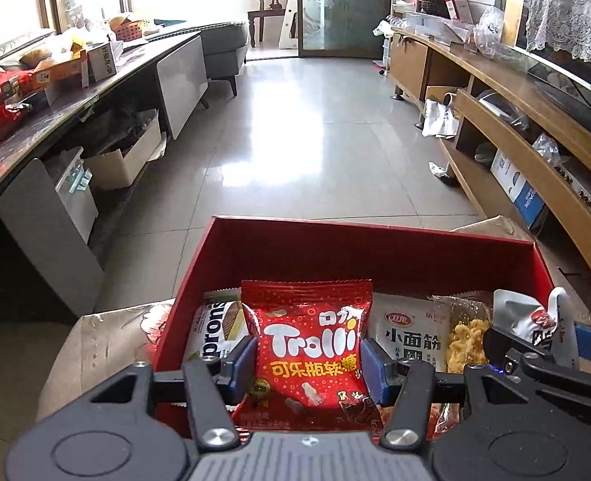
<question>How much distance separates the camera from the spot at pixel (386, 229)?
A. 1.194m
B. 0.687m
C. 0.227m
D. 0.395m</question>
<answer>C</answer>
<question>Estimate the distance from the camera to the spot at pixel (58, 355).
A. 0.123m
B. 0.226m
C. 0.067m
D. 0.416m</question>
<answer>B</answer>
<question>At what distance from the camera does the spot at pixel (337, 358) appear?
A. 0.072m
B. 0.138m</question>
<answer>B</answer>
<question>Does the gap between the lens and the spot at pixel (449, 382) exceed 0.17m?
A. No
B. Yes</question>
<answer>A</answer>
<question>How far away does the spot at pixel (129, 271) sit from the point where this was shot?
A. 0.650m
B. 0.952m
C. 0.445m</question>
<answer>A</answer>
